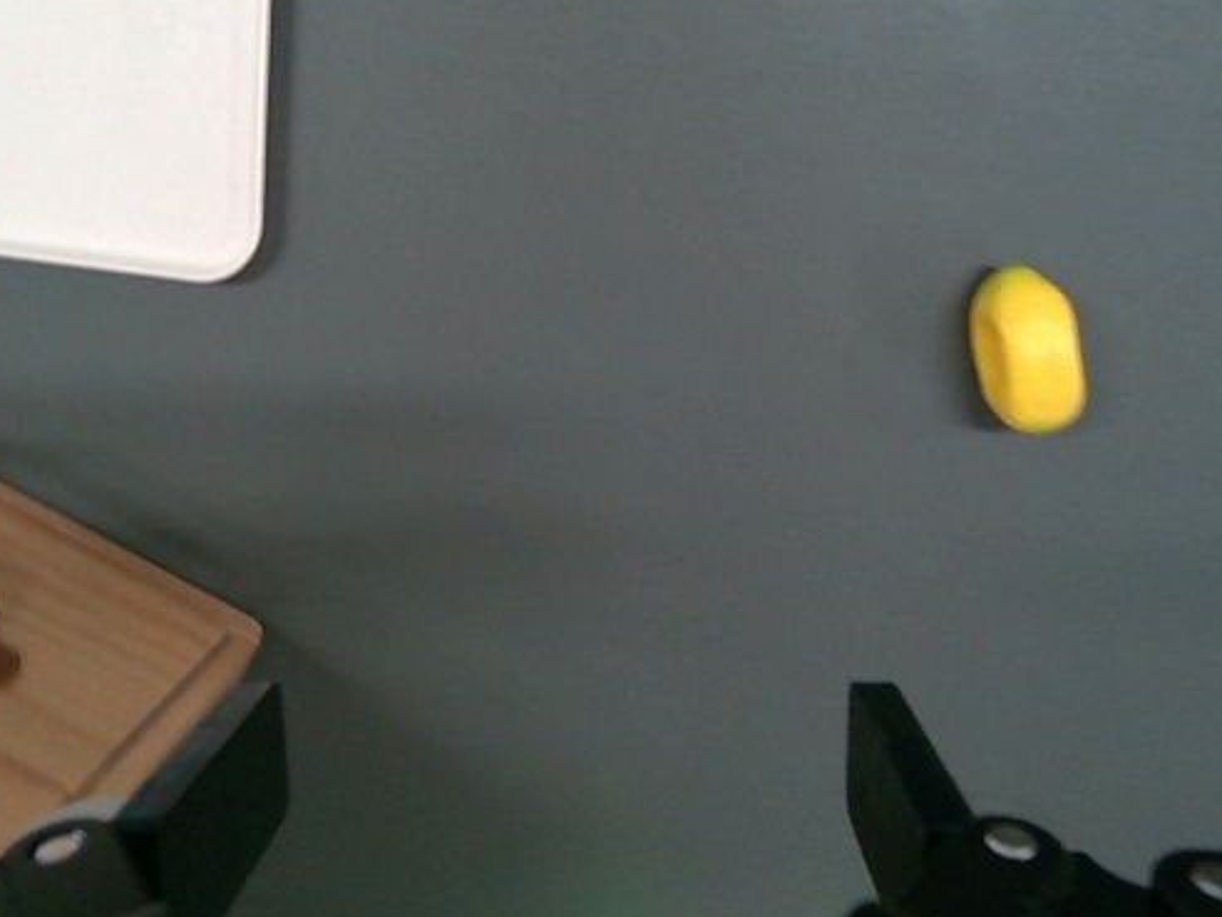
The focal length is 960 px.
How long is it, the lemon? Round it. Answer: Around 0.08 m long.
What's the camera's distance to the lemon? Round it. Answer: 0.46 m, roughly.
